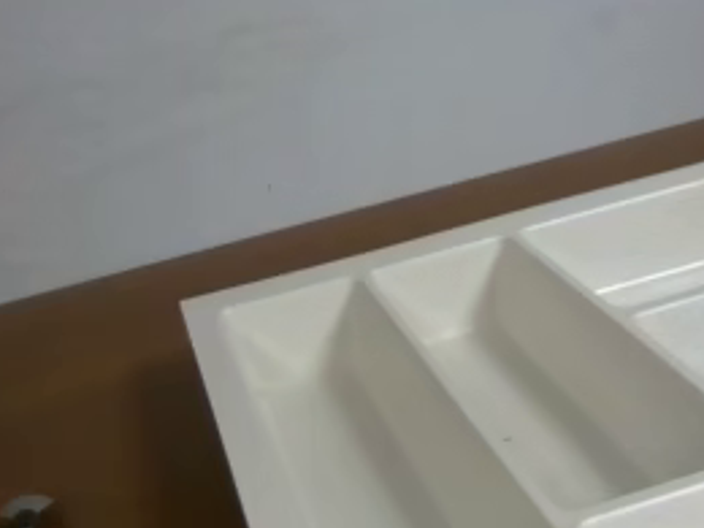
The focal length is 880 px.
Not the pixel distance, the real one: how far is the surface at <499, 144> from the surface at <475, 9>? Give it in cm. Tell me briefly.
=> That's roughly 10.1cm.
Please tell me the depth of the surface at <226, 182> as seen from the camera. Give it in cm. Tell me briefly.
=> 62.1cm.
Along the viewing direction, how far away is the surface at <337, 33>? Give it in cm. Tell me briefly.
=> It's roughly 60.9cm from the lens.
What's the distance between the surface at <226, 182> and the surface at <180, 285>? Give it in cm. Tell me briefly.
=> Roughly 8.4cm in a straight line.
